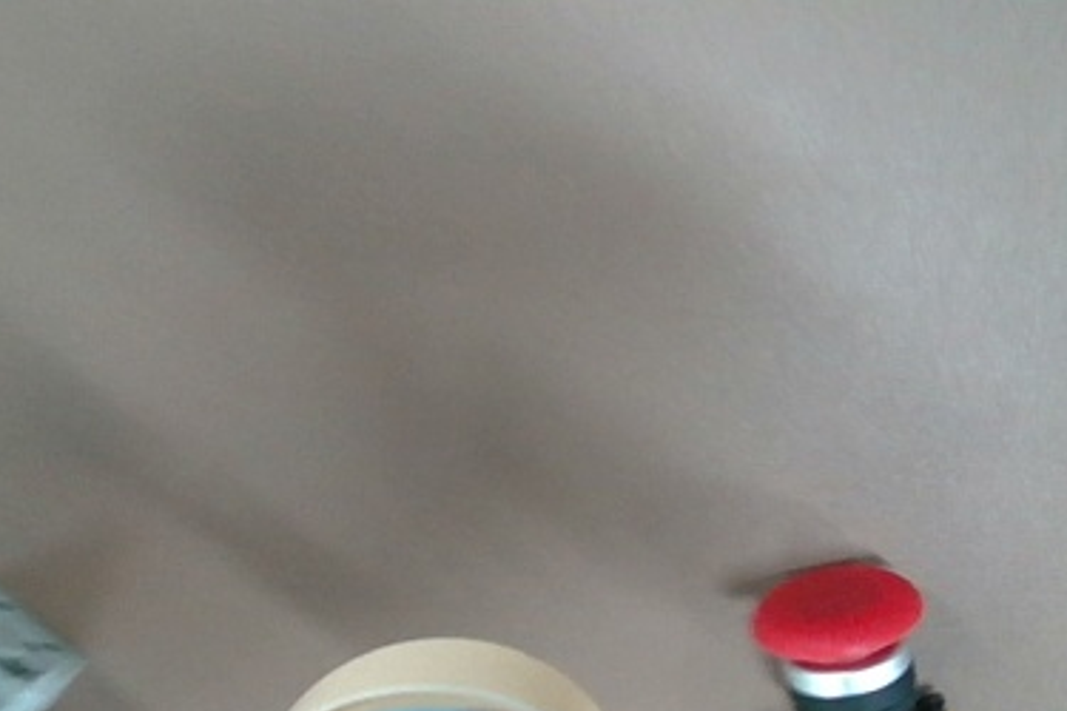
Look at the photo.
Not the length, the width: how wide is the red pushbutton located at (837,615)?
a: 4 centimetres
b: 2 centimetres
a
